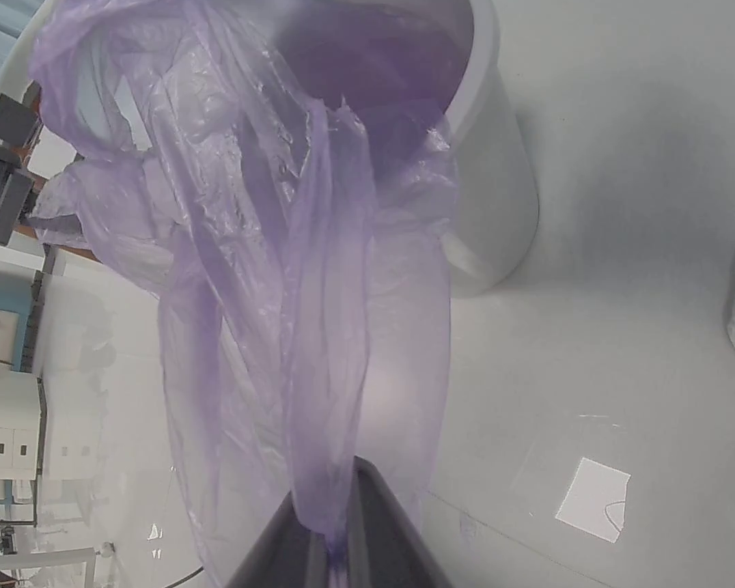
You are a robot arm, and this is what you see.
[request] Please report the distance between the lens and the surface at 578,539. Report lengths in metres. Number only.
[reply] 0.251
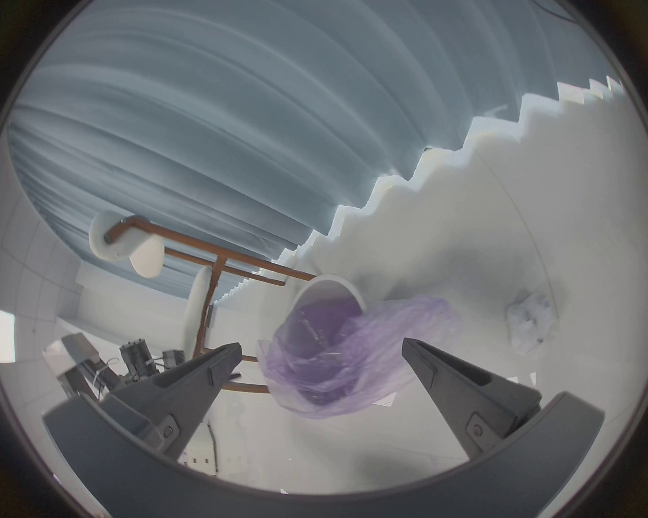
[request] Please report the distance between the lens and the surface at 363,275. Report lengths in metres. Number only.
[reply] 0.553
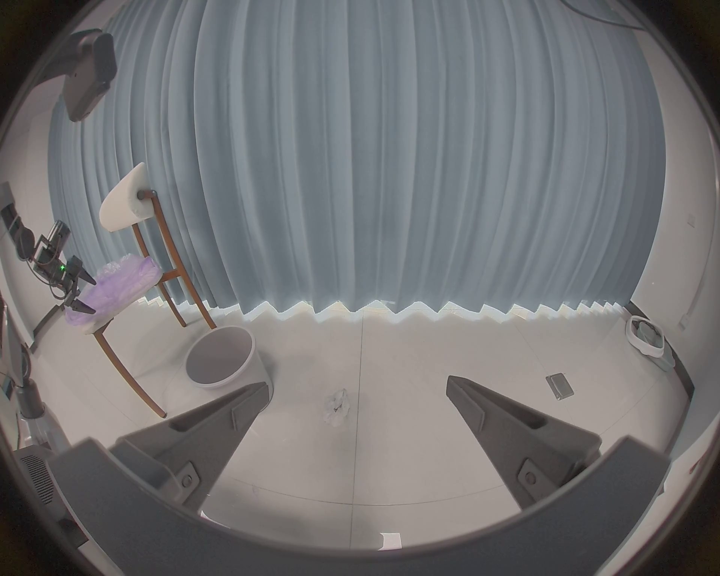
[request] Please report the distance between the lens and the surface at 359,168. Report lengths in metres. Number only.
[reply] 0.590
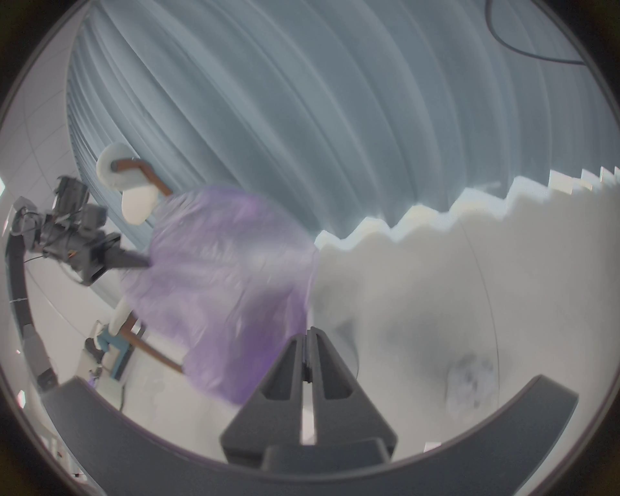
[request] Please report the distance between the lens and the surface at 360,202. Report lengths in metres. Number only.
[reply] 0.591
